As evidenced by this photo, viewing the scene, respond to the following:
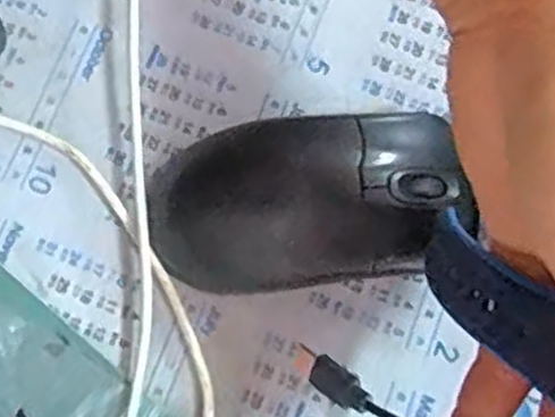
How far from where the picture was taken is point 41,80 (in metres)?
0.309

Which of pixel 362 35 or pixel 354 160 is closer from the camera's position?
pixel 354 160

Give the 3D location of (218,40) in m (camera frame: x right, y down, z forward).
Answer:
(-0.022, -0.063, 0.314)

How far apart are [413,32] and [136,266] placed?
5.30 inches

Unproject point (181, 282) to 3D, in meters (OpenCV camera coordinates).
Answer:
(-0.034, 0.026, 0.294)

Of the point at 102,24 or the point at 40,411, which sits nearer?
the point at 40,411

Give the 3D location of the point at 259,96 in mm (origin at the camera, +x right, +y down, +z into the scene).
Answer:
(-7, -42, 312)

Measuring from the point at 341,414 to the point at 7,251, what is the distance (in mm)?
129

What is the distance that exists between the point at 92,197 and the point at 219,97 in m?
0.060

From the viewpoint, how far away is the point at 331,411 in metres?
0.292

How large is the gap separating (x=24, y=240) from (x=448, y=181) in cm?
15.0

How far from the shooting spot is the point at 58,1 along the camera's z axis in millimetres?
315

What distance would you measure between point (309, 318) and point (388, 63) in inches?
3.92

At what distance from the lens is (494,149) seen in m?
0.187

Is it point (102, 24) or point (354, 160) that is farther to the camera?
point (102, 24)

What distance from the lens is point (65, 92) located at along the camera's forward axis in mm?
308

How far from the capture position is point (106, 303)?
295mm

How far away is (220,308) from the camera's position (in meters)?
0.296

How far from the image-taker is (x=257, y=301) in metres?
0.298

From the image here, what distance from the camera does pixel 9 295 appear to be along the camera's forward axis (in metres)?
0.289

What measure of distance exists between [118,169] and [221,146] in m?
0.042
